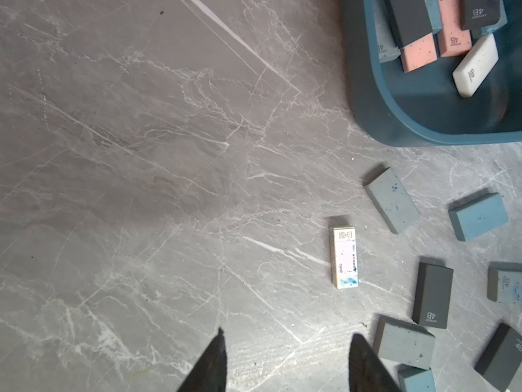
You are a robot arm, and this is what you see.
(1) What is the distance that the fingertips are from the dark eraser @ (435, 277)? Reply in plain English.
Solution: The gap between the jaw tips and the dark eraser @ (435, 277) is about 6.7 inches.
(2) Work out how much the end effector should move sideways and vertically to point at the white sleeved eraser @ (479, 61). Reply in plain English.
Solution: Getting the TCP in line with the white sleeved eraser @ (479, 61) takes 6.1 inches right and 3.0 inches up.
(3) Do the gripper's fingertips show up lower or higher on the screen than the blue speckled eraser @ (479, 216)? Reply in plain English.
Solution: In the shot, the gripper's fingertips appear lower than the blue speckled eraser @ (479, 216).
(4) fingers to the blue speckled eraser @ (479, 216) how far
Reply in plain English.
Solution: The Euclidean distance from the gripper fingertips to the blue speckled eraser @ (479, 216) is 8.2 inches.
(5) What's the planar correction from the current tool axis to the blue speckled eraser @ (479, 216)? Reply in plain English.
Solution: To line the gripper up with the blue speckled eraser @ (479, 216) in its own frame, it should move 6.2 inches right and 1.3 inches down.
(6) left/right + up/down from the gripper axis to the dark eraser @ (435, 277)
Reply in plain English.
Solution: To line the gripper up with the dark eraser @ (435, 277) in its own frame, it should move 4.6 inches right and 2.7 inches down.
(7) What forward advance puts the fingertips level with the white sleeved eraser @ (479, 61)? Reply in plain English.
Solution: The forward offset of the white sleeved eraser @ (479, 61) from the gripper's fingertips along the tool axis is 7.2 inches.
